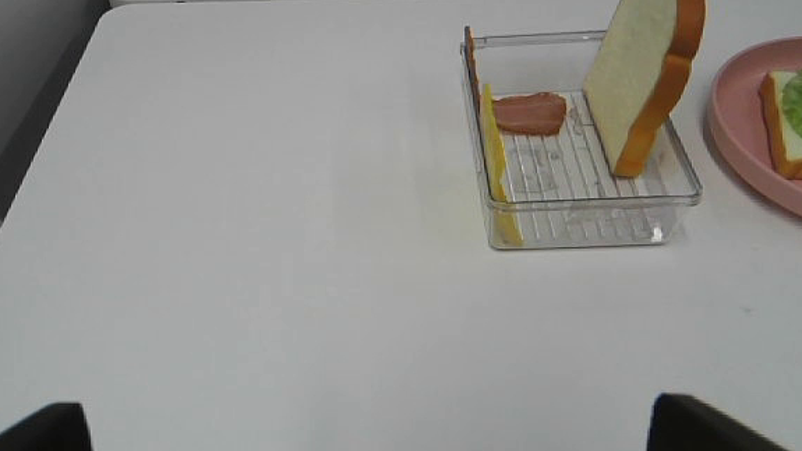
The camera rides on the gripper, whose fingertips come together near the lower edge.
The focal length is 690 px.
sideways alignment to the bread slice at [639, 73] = 190 mm right
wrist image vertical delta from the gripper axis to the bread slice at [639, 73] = 27 mm up
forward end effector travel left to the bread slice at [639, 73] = 384 mm
